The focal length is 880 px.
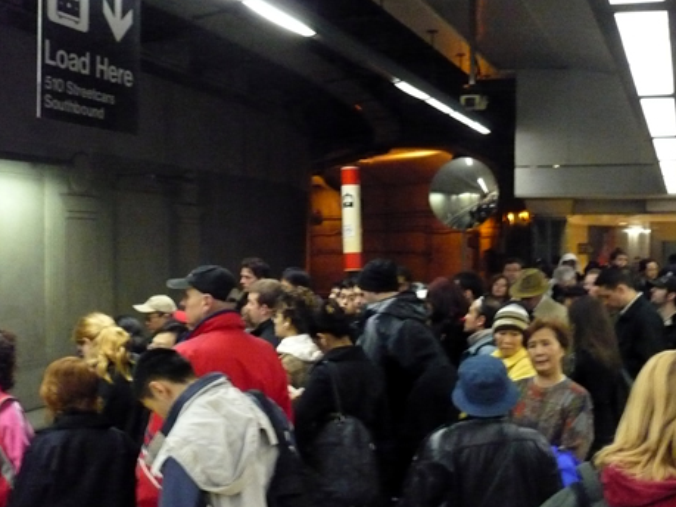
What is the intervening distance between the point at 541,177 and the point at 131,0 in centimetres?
692

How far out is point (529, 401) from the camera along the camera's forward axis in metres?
3.84

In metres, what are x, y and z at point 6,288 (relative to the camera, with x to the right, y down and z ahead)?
(-3.17, 0.33, 8.45)

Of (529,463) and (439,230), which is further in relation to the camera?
(439,230)

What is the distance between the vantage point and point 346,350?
397 centimetres

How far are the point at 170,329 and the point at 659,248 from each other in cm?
2436

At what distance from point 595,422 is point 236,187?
367 inches

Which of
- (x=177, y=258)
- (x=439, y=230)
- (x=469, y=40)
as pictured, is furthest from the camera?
(x=439, y=230)

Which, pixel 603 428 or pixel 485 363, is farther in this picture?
pixel 603 428

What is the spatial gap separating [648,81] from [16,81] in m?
5.57

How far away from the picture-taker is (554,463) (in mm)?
2908

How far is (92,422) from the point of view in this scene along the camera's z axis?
128 inches

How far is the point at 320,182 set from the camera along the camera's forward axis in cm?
2269

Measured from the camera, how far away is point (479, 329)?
5.57 meters

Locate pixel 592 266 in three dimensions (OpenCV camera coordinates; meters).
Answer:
(3.15, 0.16, 10.86)

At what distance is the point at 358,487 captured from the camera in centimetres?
357

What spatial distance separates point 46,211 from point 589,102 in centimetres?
638

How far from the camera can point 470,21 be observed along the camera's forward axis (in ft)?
27.6

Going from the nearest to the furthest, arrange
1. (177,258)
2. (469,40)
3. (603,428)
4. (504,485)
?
(504,485) < (603,428) < (469,40) < (177,258)

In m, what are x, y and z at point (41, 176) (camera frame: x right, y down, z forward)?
(-3.01, -0.79, 9.00)

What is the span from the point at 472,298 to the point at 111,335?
3.06 metres

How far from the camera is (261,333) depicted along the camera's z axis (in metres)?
5.18

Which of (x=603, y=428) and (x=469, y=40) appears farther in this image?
(x=469, y=40)
